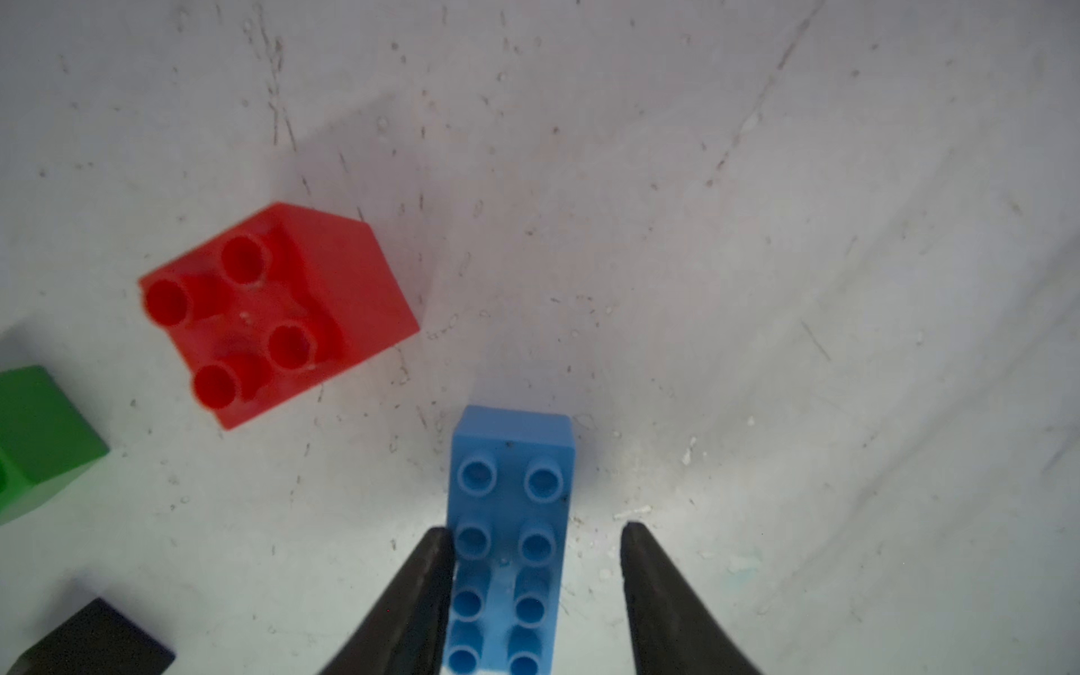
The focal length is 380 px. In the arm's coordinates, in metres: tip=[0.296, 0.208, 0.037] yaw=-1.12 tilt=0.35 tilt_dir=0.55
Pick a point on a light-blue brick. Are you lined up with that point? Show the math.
Light-blue brick: at (512, 461)
Spot straight below the gripper: (535, 546)
Gap right in the image ≈ -0.006 m
Gap up in the image ≈ 0.020 m
Image right, in the arm's axes = (cos(yaw), sin(yaw)) = (cos(-1.12), sin(-1.12)) = (0.436, -0.900)
Image up, in the arm's axes = (-sin(yaw), cos(yaw)) = (0.900, 0.436)
Move = gap right × image right + gap up × image up = -0.006 × (0.436, -0.900) + 0.020 × (0.900, 0.436) = (0.015, 0.014) m
New position = tip + move = (0.296, 0.208) + (0.015, 0.014) = (0.311, 0.222) m
Length of the move = √(0.015² + 0.014²) = 0.021 m
Lined up (within 0.02 m)? 0.021 ≥ 0.02, so no
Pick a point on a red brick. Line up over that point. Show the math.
Red brick: at (274, 316)
Spot straight below the gripper: (535, 546)
Gap right in the image ≈ -0.051 m
Gap up in the image ≈ 0.056 m
Image right, in the arm's axes = (cos(yaw), sin(yaw)) = (cos(-1.12), sin(-1.12)) = (0.436, -0.900)
Image up, in the arm's axes = (-sin(yaw), cos(yaw)) = (0.900, 0.436)
Move = gap right × image right + gap up × image up = -0.051 × (0.436, -0.900) + 0.056 × (0.900, 0.436) = (0.028, 0.070) m
New position = tip + move = (0.296, 0.208) + (0.028, 0.070) = (0.324, 0.278) m
Length of the move = √(0.028² + 0.070²) = 0.075 m
Lined up before the move (within 0.02 m)? 0.075 ≥ 0.02, so no
